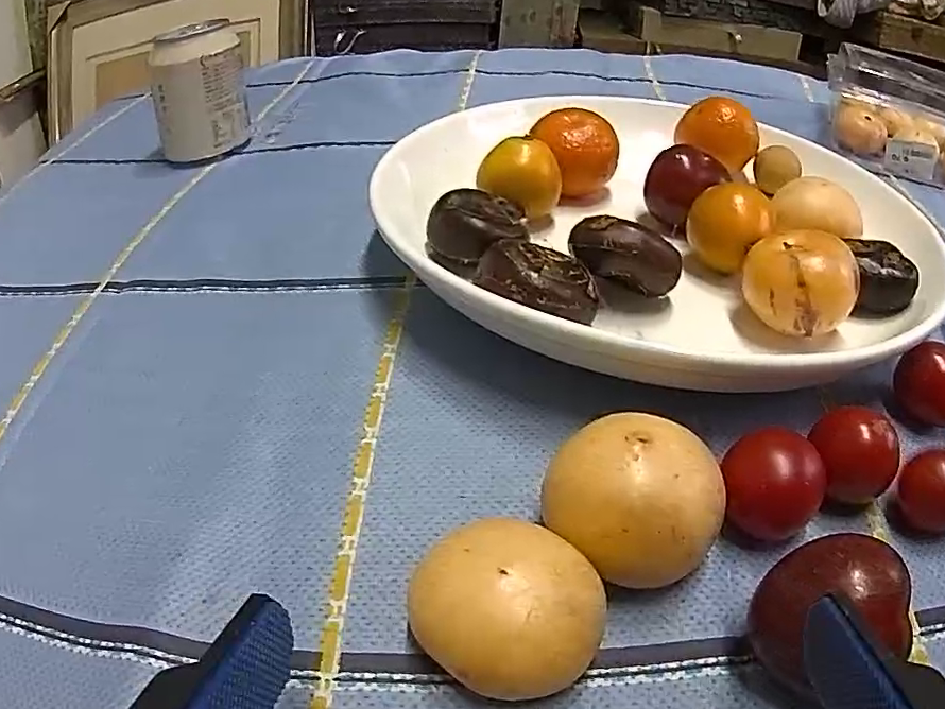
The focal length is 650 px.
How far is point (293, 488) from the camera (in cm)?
18.4
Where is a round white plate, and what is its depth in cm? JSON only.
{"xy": [738, 357], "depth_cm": 17.6}
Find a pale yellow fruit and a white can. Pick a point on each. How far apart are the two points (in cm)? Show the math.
Pale yellow fruit: pixel (632, 490), depth ~ 14.9 cm
White can: pixel (195, 64), depth ~ 31.6 cm
Offset across the image ~ 33.3 cm
Depth offset = 31.6 - 14.9 = 16.7 cm
Total distance = sqrt(offset across the image**2 + depth offset**2) = sqrt(33.3**2 + 16.7**2) = 37.3 cm
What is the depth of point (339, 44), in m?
1.169
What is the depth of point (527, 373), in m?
0.226
